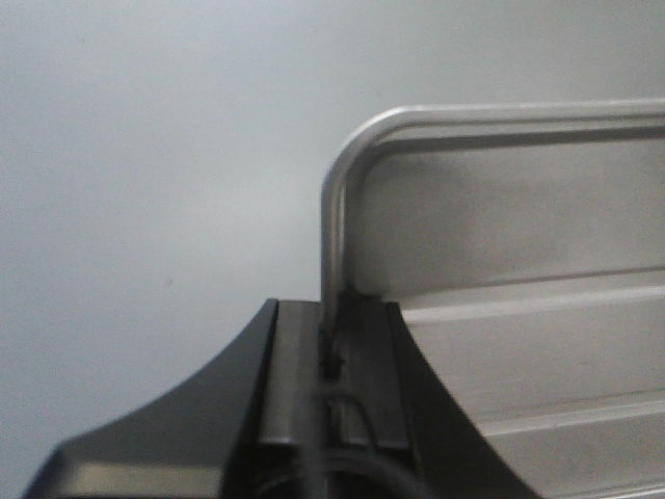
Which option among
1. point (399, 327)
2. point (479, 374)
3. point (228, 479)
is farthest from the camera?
point (479, 374)

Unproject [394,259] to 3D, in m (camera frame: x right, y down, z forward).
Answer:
(0.019, 0.009, 0.132)

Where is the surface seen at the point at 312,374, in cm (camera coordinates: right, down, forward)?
(-0.1, 2.8, 9.7)

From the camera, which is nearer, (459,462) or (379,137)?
(459,462)

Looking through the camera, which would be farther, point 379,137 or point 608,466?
point 608,466

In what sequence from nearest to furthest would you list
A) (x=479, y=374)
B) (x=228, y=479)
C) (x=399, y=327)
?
(x=228, y=479), (x=399, y=327), (x=479, y=374)

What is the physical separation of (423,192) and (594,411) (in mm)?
92

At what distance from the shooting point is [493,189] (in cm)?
13.7

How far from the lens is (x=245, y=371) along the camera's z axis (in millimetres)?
90

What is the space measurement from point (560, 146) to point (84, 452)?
128mm

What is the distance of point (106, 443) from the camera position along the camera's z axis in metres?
0.07

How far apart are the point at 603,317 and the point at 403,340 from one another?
0.08 metres

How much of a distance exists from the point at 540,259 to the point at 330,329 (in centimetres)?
7.0

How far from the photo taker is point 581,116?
0.13 m

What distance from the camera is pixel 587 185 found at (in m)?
0.14

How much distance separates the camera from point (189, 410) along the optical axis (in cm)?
7.6

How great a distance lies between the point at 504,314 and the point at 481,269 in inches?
0.55

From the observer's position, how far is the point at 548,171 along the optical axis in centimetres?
13.9

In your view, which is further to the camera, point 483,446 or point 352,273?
point 352,273

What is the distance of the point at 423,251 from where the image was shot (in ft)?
0.44

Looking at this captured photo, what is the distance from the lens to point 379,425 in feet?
0.26

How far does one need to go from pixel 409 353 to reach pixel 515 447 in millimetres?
82

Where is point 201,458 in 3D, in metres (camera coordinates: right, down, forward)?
(-0.014, 0.028, 0.062)
